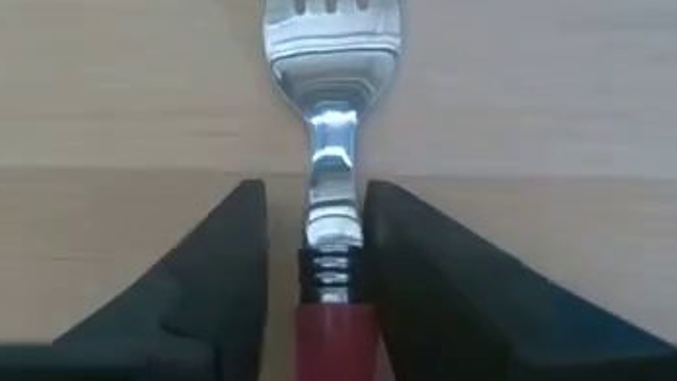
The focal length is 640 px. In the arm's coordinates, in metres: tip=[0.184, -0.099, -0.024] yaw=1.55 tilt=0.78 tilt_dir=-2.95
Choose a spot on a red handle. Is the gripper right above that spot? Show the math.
Red handle: pixel (320, 337)
Going straight down, the gripper lands at: (328, 208)
Offset right in the image ≈ -0.002 m
Offset up in the image ≈ -0.021 m
Image right, in the arm's axes = (cos(yaw), sin(yaw)) = (cos(1.55), sin(1.55)) = (0.021, 1.000)
Image up, in the arm's axes = (-sin(yaw), cos(yaw)) = (-1.000, 0.021)
Move = offset right · image right + offset up · image up = -0.002 · (0.021, 1.000) + (-0.021) · (-1.000, 0.021) = (0.021, -0.002) m
Goal = tip + move = (0.184, -0.099) + (0.021, -0.002) = (0.205, -0.101) m
Distance to move = √(0.021² + (-0.002)²) = 0.021 m
Lined up (within 0.02 m)? 0.021 ≥ 0.02, so no
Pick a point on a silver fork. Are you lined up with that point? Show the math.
Silver fork: pixel (329, 6)
Going straight down, the gripper lands at: (328, 208)
Offset right in the image ≈ 0.002 m
Offset up in the image ≈ 0.037 m
Image right, in the arm's axes = (cos(yaw), sin(yaw)) = (cos(1.55), sin(1.55)) = (0.021, 1.000)
Image up, in the arm's axes = (-sin(yaw), cos(yaw)) = (-1.000, 0.021)
Move = offset right · image right + offset up · image up = 0.002 · (0.021, 1.000) + 0.037 · (-1.000, 0.021) = (-0.037, 0.003) m
Goal = tip + move = (0.184, -0.099) + (-0.037, 0.003) = (0.147, -0.096) m
Distance to move = √((-0.037)² + 0.003²) = 0.037 m
Lined up (within 0.02 m)? 0.037 ≥ 0.02, so no
